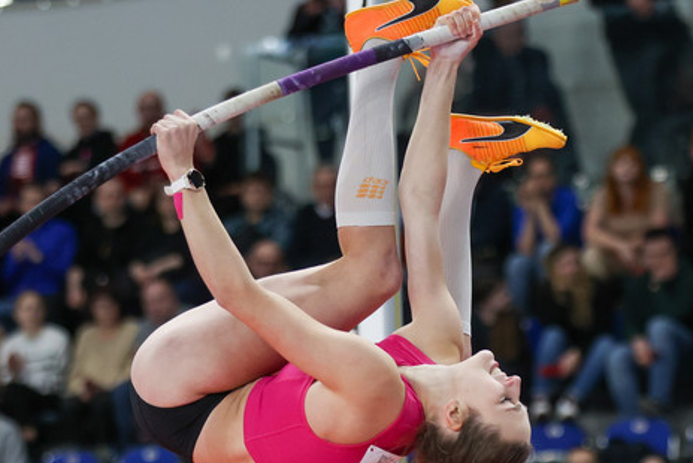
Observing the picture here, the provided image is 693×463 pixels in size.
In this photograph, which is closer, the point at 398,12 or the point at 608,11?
the point at 398,12

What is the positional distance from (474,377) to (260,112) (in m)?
9.10

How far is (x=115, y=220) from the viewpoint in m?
17.7

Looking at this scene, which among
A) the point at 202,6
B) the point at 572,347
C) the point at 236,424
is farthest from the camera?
the point at 202,6

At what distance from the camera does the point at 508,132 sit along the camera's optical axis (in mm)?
8010

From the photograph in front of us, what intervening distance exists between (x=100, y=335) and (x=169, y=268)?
1.76ft

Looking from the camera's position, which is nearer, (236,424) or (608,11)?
(236,424)

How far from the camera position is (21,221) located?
7.19m

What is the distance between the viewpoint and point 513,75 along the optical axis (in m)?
15.2

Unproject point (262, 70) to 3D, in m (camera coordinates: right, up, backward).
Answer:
(-0.43, 0.82, -15.76)

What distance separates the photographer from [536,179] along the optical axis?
15.6 meters

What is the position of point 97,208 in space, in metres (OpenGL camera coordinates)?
(-1.46, 0.14, -18.25)

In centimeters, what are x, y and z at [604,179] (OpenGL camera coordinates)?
(127, 25, -1530)

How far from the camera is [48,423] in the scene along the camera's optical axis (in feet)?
53.6

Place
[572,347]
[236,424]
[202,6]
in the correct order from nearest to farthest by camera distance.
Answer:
[236,424] → [572,347] → [202,6]

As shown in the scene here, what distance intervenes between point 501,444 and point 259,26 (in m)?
14.5

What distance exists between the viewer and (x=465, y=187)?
7899 millimetres

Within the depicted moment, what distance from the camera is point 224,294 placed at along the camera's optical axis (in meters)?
6.35

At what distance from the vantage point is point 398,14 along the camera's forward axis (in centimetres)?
773

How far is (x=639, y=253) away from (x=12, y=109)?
26.2 feet

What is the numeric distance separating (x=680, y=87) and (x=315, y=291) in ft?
26.5

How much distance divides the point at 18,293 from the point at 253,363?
11081 mm
